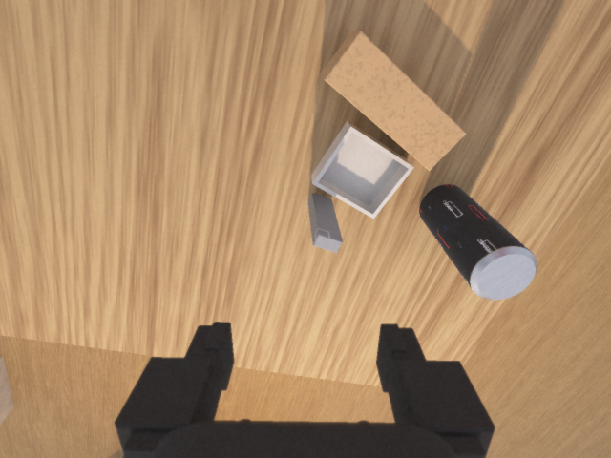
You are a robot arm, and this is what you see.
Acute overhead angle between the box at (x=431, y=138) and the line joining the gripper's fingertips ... 38 deg
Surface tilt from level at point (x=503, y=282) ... 0 deg
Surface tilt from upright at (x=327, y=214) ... 0 deg
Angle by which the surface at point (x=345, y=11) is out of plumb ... 90 deg
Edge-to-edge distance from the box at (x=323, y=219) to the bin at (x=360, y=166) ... 12 millimeters
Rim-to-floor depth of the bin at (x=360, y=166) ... 20 millimeters
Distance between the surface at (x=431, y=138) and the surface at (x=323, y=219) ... 120 millimeters
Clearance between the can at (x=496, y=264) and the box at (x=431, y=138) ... 42 millimeters
